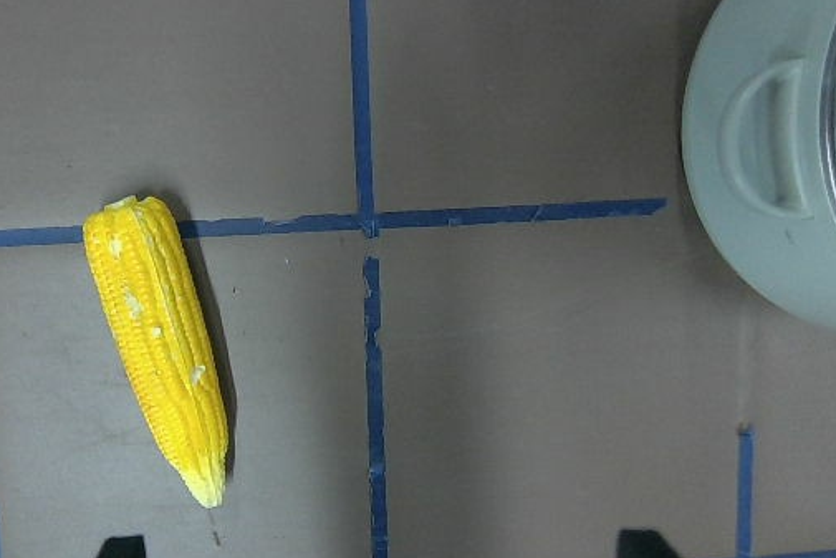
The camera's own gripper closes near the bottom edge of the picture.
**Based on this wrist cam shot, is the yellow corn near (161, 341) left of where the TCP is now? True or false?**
True.

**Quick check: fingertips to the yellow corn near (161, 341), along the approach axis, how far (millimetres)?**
256 mm.

